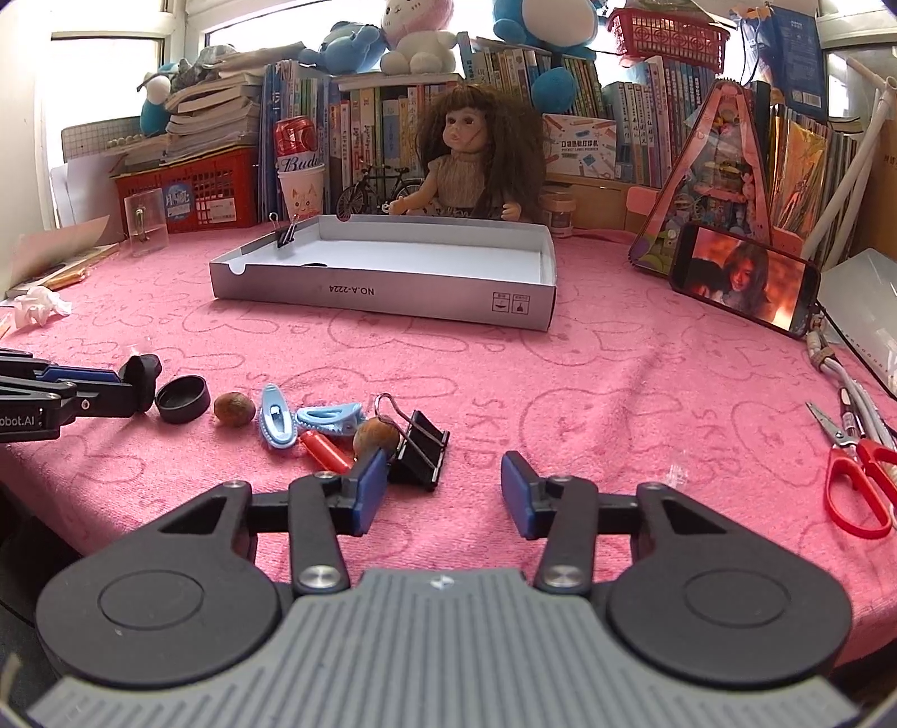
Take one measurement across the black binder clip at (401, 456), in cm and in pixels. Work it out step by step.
True size ≈ 3.3 cm
Edges: (395, 483), (413, 410)
Size in pixels = √((413 − 395)² + (483 − 410)²) = 75 px
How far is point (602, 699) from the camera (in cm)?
3.2
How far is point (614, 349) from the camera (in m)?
0.280
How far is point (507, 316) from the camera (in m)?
0.299
